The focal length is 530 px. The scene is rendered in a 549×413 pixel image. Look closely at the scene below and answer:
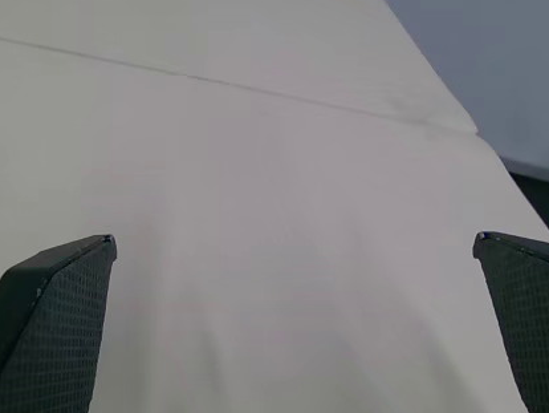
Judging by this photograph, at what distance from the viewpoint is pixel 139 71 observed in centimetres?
30.5

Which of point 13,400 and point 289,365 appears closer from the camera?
point 13,400

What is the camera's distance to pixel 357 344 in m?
0.181

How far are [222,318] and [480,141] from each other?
261 mm

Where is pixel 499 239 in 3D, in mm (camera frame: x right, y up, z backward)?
(40, -6, -96)

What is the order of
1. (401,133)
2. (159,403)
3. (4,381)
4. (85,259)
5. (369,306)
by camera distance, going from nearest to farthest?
(4,381), (85,259), (159,403), (369,306), (401,133)

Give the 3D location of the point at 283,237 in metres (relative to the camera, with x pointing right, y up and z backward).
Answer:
(0.003, -0.013, -0.217)

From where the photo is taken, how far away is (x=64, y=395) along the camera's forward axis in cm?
7.3

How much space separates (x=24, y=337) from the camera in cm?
6.1

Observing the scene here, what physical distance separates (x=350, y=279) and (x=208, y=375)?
7.4 cm

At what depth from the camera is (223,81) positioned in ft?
1.064

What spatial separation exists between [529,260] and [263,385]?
9.8 cm

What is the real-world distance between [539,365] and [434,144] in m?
0.275

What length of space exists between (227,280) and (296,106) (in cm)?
16.7

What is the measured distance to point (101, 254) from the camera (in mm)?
91

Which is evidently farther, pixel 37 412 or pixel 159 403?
pixel 159 403

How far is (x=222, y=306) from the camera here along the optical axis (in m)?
0.178

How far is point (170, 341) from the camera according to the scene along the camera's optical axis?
161 mm

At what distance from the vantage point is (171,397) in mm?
147

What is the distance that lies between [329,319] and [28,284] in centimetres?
13.3

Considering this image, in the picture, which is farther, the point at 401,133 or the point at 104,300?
the point at 401,133

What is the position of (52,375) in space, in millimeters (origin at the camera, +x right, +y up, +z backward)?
(-30, -23, -69)

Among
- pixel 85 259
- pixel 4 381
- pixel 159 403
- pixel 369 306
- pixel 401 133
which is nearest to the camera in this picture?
pixel 4 381
